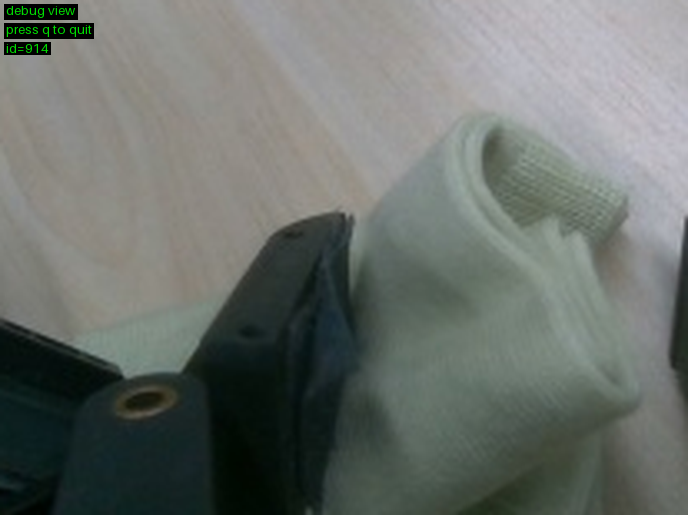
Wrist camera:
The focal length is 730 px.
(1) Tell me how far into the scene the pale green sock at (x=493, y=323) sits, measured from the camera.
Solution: 7.8 cm or so.
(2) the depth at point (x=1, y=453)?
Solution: Around 8.3 cm.
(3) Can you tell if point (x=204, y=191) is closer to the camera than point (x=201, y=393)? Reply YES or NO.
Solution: NO
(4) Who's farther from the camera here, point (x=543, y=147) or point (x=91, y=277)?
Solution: That would be point (x=91, y=277).
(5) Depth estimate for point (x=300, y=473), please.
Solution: That's 7.3 cm.
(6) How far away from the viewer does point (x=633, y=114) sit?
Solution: It's 11.8 cm away.
